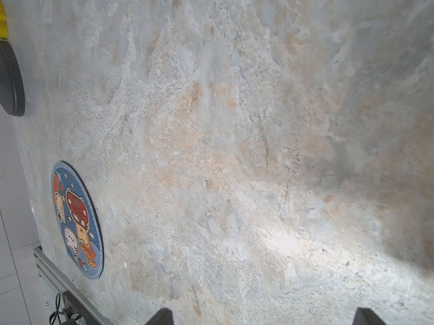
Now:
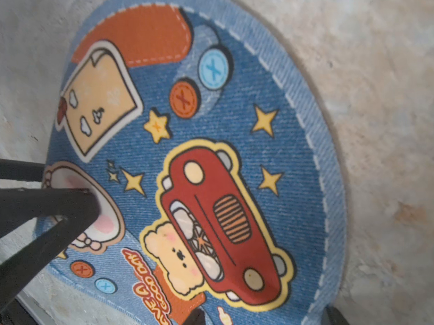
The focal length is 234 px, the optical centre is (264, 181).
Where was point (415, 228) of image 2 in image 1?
[214, 186]
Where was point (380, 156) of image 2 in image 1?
[195, 162]
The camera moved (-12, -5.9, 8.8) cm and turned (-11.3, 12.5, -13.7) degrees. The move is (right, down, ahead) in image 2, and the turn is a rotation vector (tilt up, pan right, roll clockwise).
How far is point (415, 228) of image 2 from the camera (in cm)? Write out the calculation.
Same point in image 1: (214, 186)
Lens distortion: small
Corrected for the turn = (214, 186) rotated by (11.3, -12.5, 13.7) degrees = (162, 118)
Disparity in x = 162 - 415 = -253 px
Pixels from centre = 162 - 264 = -102 px
Depth = (focal length · move right - pixels from centre · move ahead) / disparity = (234 · (-12) - (-102) · 8.8) / (-253) = (-2808 - (-897.6)) / (-253) = -1910.4 / (-253) = 7.6 cm
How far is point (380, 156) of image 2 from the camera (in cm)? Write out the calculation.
Same point in image 1: (195, 162)
Lens distortion: small
Corrected for the turn = (195, 162) rotated by (11.3, -12.5, 13.7) degrees = (144, 85)
Disparity in x = 144 - 380 = -236 px
Pixels from centre = 144 - 264 = -120 px
Depth = (focal length · move right - pixels from centre · move ahead) / disparity = (234 · (-12) - (-120) · 8.8) / (-236) = (-2808 - (-1056)) / (-236) = -1752 / (-236) = 7.4 cm
